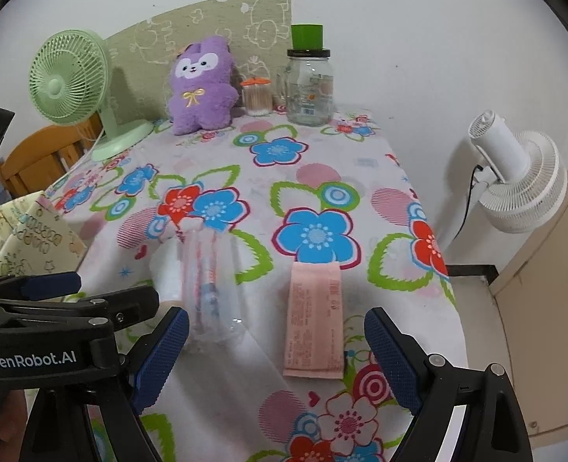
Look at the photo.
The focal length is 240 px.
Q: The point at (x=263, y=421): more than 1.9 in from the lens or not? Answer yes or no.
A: Yes.
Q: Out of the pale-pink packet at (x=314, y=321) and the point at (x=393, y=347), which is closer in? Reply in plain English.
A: Checking the pale-pink packet at (x=314, y=321) against the point at (x=393, y=347), the one with less depth is the point at (x=393, y=347).
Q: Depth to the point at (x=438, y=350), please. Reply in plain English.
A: Seen from the camera, the point at (x=438, y=350) lies at a depth of 5.4 in.
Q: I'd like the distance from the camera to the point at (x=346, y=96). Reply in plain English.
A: The distance between the lens and the point at (x=346, y=96) is 18.8 in.
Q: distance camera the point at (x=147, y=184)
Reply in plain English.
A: The point at (x=147, y=184) appears at a camera distance of 11.9 in.
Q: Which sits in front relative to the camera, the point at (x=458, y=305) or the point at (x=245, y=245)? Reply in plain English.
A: Between the point at (x=245, y=245) and the point at (x=458, y=305), the nearer to the camera turns out to be the point at (x=245, y=245).
